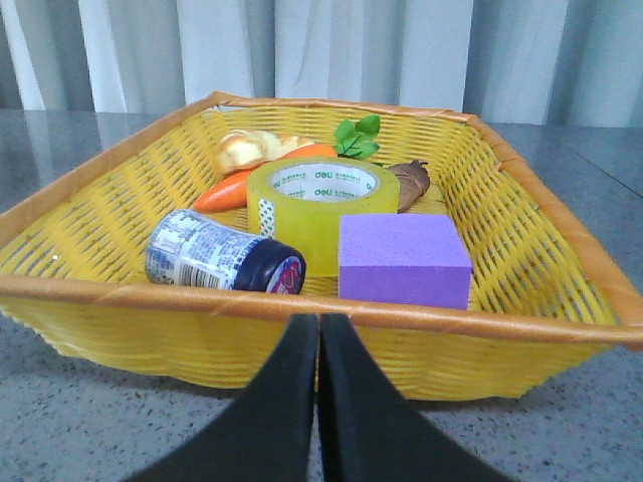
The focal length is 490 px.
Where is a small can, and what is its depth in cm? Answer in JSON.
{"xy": [223, 254], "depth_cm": 25.8}
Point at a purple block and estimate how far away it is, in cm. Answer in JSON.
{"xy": [404, 259], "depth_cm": 22.8}
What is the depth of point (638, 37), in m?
0.66
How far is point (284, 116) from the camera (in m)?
0.53
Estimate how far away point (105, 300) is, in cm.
18.4
